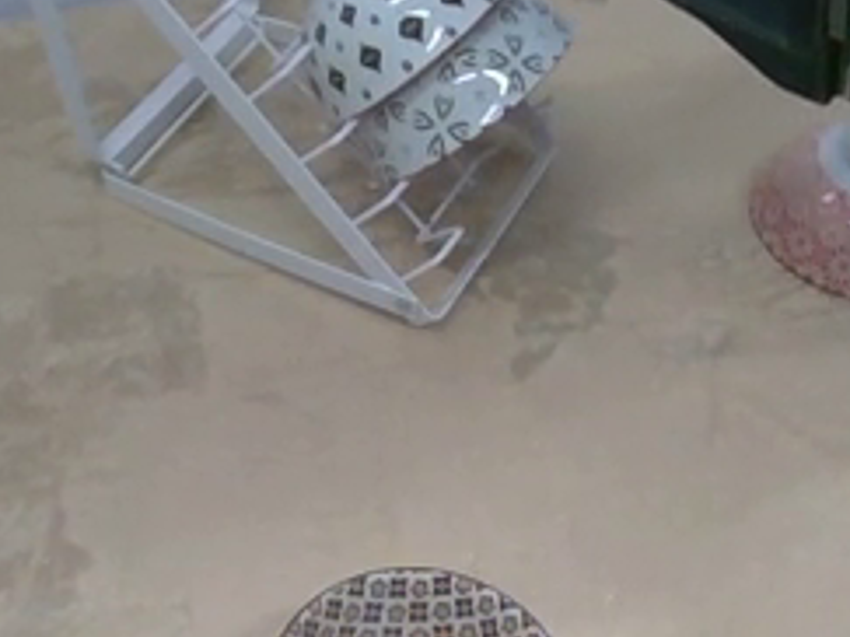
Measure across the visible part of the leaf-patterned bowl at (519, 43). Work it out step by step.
True size ≈ 10.7 cm
Edges: (375, 167), (557, 13)
Size in the image = √((557 − 375)² + (167 − 13)²) = 238 px
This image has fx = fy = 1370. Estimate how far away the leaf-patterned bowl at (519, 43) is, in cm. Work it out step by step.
Depth = focal length × true size ÷ size in the image = 1370 × 10.7 ÷ 238 = 61.6 cm
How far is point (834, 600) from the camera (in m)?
0.61
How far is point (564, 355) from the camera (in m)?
0.67
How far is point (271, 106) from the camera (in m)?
0.76
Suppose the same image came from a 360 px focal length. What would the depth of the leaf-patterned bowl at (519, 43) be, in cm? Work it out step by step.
Depth = focal length × true size ÷ size in the image = 360 × 10.7 ÷ 238 = 16.2 cm
